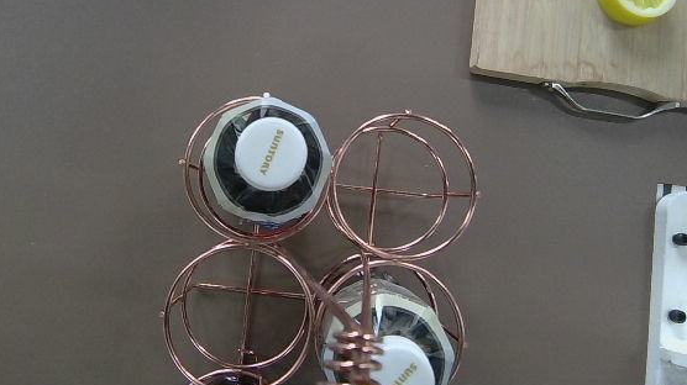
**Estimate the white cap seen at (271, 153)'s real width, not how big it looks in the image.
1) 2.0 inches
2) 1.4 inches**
2

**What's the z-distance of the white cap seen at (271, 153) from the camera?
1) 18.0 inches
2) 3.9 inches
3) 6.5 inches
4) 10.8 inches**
4

